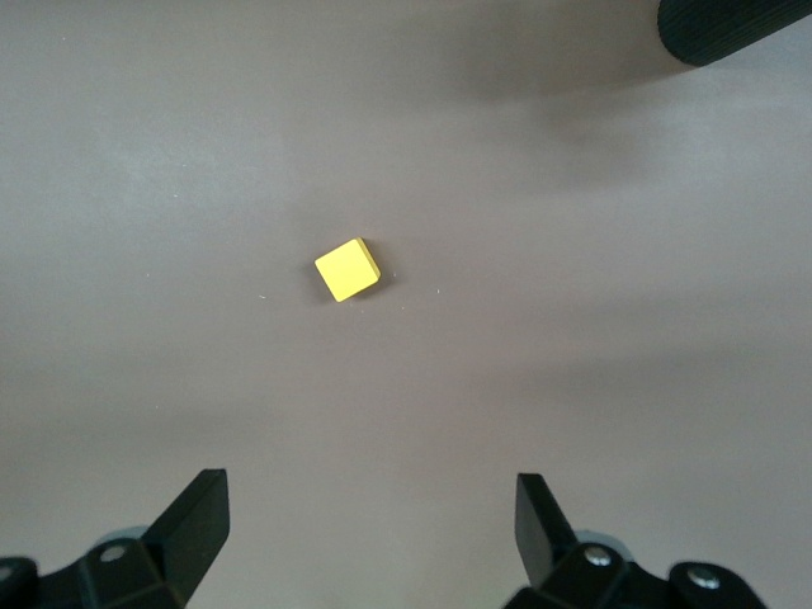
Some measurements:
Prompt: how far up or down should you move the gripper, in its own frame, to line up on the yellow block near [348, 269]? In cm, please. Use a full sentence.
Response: In the gripper's own frame, the vertical correction needed to align with the yellow block near [348, 269] is 5.8 cm up.

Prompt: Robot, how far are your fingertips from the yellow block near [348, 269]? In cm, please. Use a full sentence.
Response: The separation between the fingertips and the yellow block near [348, 269] measures 35.3 cm.

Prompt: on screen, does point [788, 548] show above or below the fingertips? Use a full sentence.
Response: Point [788, 548] appears below the fingertips in the image.

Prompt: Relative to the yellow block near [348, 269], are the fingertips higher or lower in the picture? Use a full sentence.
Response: In the picture, the fingertips appear lower than the yellow block near [348, 269].

